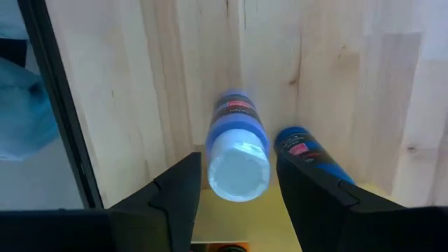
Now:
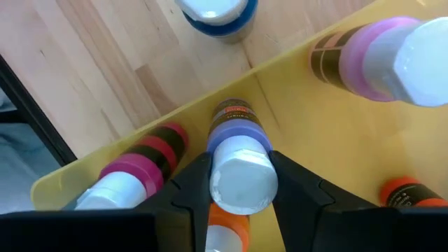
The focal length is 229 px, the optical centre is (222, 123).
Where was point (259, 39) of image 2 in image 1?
hidden
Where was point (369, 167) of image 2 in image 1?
out of view
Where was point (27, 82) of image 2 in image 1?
[82, 110]
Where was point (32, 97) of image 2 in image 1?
[80, 123]
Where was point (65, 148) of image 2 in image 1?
[91, 176]
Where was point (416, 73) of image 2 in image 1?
out of view
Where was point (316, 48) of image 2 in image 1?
hidden
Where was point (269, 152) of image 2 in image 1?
on the gripper
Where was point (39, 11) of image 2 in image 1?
[130, 61]
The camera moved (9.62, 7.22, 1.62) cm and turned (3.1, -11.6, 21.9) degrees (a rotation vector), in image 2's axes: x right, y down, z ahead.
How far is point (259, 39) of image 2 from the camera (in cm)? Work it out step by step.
Same point in image 1: hidden, so can't triangulate
Depth ≈ 16.5 cm
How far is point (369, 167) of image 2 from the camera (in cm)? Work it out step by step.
Same point in image 1: out of view, so can't triangulate
Depth ≈ 18.4 cm
